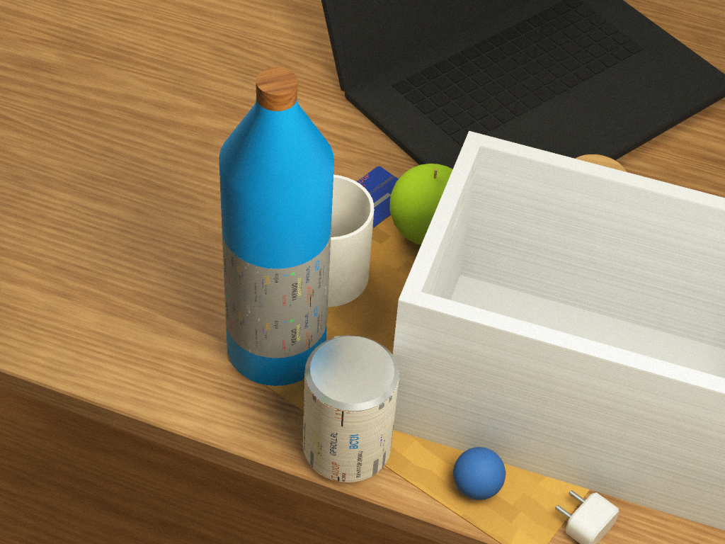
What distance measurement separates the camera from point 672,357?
1.242 metres

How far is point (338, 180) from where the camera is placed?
4.098 ft

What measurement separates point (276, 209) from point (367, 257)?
22.5 centimetres

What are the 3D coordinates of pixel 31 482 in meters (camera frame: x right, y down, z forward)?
(-0.453, 0.288, 1.895)

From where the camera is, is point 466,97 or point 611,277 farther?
point 466,97

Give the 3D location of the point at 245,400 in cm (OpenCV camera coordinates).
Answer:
(-10.1, 11.1, 119.4)

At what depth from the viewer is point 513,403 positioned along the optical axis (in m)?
1.099

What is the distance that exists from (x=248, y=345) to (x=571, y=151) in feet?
1.389

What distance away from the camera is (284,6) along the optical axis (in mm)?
1548

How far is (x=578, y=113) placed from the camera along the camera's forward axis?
143.6 cm

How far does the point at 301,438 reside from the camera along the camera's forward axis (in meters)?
1.171

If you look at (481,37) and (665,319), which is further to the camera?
(481,37)

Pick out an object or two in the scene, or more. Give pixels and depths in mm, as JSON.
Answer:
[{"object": "bottle", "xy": [275, 234], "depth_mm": 1057}, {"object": "laptop", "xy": [515, 74], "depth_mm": 1470}]

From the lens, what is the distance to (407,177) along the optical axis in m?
1.287

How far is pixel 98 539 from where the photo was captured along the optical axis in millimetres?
1843

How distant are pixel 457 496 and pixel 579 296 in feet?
0.775

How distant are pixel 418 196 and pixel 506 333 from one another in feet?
0.864

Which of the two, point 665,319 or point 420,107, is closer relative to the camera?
point 665,319
